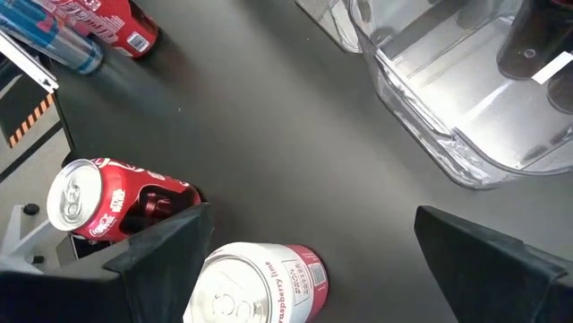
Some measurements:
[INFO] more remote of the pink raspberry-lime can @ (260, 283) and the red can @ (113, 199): the red can
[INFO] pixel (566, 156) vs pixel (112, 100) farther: pixel (112, 100)
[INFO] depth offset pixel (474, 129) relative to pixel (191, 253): 0.16 m
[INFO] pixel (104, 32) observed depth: 0.36 m
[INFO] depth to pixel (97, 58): 0.44 m
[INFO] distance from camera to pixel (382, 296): 0.24 m
